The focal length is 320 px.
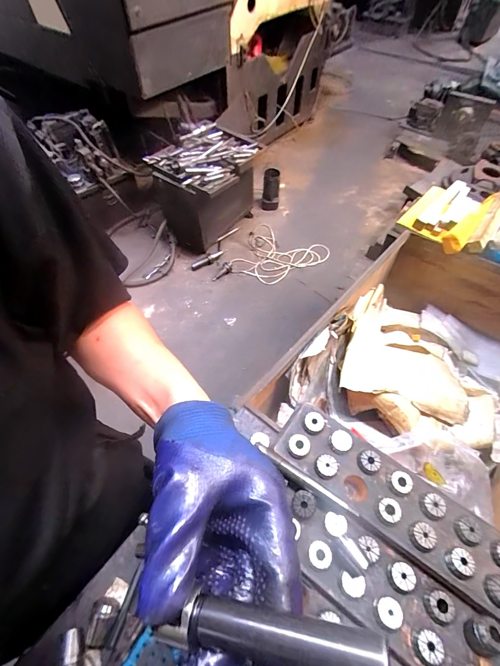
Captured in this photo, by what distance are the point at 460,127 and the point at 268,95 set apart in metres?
1.326

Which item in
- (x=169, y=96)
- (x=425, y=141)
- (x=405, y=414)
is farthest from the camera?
(x=425, y=141)

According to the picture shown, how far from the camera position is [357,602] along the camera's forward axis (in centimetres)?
37.5

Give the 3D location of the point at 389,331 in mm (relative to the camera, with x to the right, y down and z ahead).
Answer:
(469, -6, 1071)

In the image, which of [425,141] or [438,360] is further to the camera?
[425,141]

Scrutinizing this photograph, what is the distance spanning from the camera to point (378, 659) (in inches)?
5.19

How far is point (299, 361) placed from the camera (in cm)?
79.8

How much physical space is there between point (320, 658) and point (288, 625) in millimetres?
17

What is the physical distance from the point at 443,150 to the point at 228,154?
58.64 inches

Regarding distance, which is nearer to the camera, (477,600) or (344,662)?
(344,662)

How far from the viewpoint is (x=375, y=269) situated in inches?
36.60

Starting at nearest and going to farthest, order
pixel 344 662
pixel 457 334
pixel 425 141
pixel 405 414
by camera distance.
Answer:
pixel 344 662, pixel 405 414, pixel 457 334, pixel 425 141

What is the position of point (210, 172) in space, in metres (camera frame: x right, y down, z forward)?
(-0.190, -0.762, 1.512)

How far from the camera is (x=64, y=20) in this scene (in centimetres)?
148.4

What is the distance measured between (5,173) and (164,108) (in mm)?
2079

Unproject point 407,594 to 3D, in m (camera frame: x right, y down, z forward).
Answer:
(0.187, 0.309, 0.376)

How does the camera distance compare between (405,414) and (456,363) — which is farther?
(456,363)

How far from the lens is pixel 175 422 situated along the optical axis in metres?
0.223

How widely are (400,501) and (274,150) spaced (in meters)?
2.543

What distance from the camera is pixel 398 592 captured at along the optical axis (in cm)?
37.6

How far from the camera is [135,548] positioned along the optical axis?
0.436 meters

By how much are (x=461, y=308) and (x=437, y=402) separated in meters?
0.455

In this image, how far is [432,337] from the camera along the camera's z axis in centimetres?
106.4
